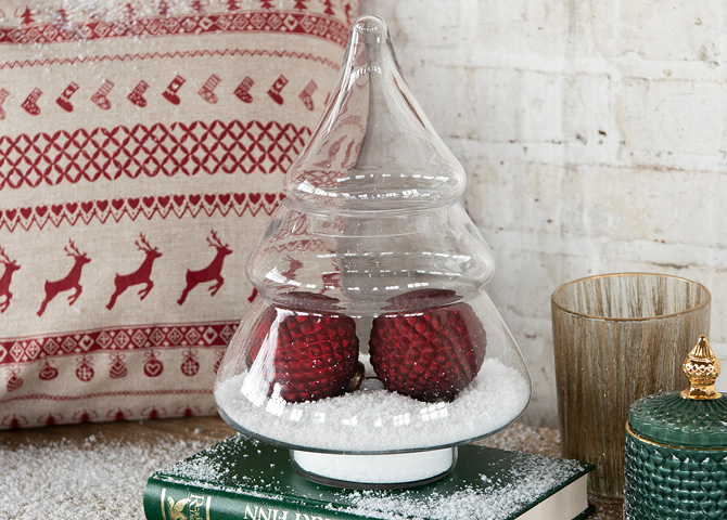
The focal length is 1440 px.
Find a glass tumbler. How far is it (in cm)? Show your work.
Position in the image: (619, 358)
Opposite edges: (588, 488), (651, 275)
Size in pixels = sqrt((651 - 588)^2 + (488 - 275)^2) = 222 px
Actual size: about 15.4 cm
Distance from the camera = focal length * actual size / size in pixels = 1440 * 15.4 / 222 = 99.9 cm
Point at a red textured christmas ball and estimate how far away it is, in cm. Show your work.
Position in the image: (428, 345)
Opposite edges: (371, 358), (484, 332)
Size in pixels = sqrt((484 - 371)^2 + (358 - 332)^2) = 116 px
Actual size: about 7.3 cm
Distance from the camera = focal length * actual size / size in pixels = 1440 * 7.3 / 116 = 90.6 cm
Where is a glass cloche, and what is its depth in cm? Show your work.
Position in the image: (371, 298)
Opposite edges: (371, 486), (374, 18)
Size in pixels = sqrt((374 - 371)^2 + (486 - 18)^2) = 468 px
Actual size: about 30.3 cm
Distance from the camera = focal length * actual size / size in pixels = 1440 * 30.3 / 468 = 93.2 cm
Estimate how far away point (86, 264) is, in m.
1.127
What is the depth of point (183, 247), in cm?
113.5
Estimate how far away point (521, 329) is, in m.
1.214
